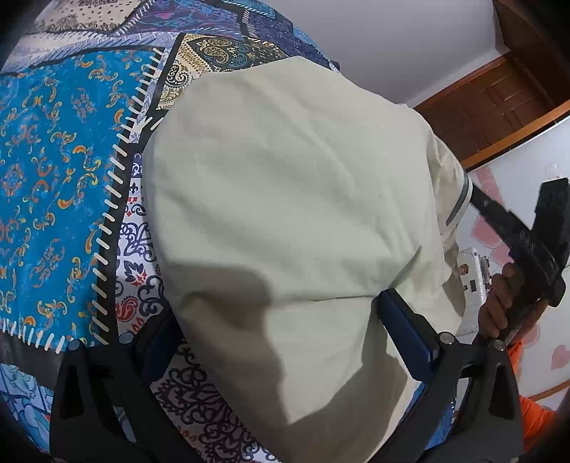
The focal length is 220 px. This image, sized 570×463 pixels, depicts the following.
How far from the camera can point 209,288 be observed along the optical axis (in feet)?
0.260

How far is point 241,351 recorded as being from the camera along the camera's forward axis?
76mm

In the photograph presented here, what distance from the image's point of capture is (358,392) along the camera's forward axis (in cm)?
8.7

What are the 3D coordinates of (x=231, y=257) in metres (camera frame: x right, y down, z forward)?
(-0.021, 0.011, 0.082)

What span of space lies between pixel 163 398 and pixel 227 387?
0.050 m

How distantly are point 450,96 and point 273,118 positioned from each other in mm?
2235

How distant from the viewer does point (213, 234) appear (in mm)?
82

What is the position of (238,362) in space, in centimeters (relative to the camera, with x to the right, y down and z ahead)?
(-1.9, 5.5, 7.5)

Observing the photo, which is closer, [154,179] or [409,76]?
[154,179]

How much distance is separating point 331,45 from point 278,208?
62.88 inches

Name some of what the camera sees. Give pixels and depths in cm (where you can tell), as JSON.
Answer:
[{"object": "patchwork bedspread", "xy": [53, 178]}, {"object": "grey-striped cuff", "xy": [459, 203], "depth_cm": 14.5}, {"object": "large cream garment", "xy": [295, 199], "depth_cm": 9.3}]

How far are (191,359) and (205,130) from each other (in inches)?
4.77

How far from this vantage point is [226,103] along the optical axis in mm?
91

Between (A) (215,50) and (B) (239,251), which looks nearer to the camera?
(B) (239,251)

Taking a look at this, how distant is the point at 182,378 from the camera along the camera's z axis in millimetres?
93

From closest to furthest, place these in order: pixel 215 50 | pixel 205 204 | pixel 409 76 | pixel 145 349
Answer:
pixel 145 349 → pixel 205 204 → pixel 215 50 → pixel 409 76

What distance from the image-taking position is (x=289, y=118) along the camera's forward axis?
92 mm

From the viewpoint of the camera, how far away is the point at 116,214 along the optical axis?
115 mm
